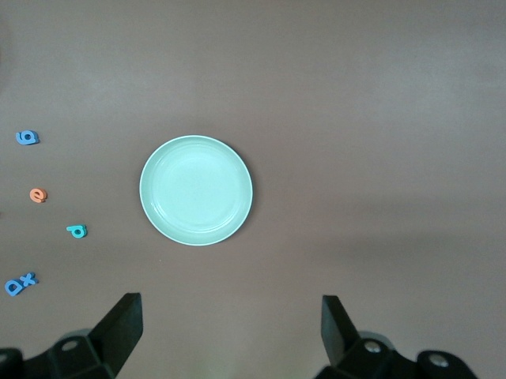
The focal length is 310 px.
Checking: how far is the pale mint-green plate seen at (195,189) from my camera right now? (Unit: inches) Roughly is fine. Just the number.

22

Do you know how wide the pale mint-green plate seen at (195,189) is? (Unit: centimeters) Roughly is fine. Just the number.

20

